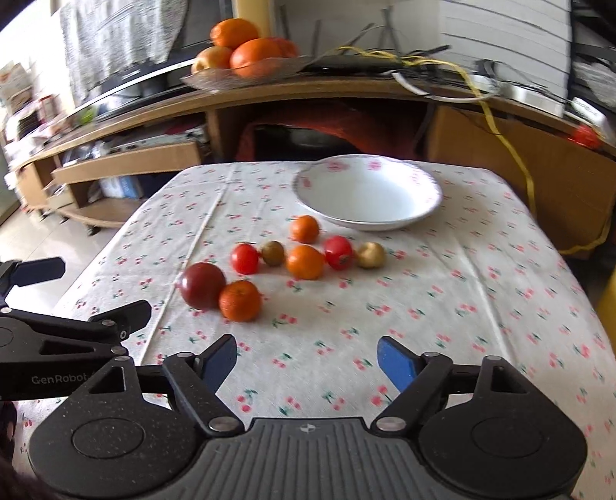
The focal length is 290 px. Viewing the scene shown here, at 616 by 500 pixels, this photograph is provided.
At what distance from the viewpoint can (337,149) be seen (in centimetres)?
52.4

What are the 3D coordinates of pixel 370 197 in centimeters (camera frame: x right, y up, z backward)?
(7.6, 9.4, -35.2)

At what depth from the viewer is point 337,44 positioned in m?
0.59

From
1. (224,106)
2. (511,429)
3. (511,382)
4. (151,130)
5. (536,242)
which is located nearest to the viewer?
(511,429)

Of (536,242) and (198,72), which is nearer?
(536,242)

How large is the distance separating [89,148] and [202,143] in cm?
41.6

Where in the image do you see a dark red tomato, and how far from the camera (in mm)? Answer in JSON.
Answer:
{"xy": [203, 285], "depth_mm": 220}

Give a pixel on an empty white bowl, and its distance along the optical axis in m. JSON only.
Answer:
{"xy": [368, 192], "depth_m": 0.360}

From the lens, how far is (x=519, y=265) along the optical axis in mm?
249

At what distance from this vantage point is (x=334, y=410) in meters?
0.17

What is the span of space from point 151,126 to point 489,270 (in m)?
0.74

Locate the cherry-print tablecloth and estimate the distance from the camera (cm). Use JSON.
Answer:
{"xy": [462, 300], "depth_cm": 22.9}

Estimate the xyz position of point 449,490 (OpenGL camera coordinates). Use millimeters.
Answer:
(24, -39, -34)

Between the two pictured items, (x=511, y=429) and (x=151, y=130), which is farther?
(x=151, y=130)

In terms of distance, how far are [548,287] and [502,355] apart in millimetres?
114

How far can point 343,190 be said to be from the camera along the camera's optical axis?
36.5cm

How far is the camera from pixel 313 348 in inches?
8.23

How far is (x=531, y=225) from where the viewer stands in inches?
11.65

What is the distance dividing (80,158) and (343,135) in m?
0.75

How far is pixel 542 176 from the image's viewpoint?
0.36m
